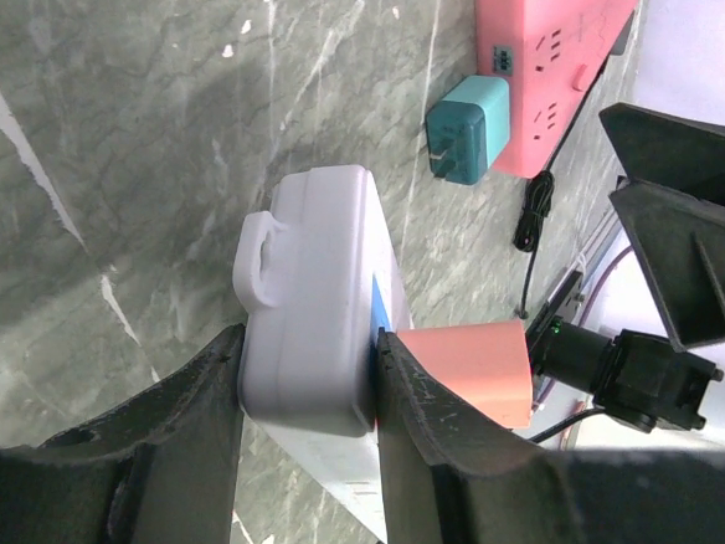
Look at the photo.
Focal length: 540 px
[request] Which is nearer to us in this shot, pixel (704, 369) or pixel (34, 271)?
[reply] Going with pixel (34, 271).
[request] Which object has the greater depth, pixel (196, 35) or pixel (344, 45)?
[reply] Pixel (344, 45) is farther.
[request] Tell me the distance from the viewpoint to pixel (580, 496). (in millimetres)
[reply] It's 33 millimeters away.
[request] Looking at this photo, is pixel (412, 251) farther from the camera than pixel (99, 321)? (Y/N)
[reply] Y
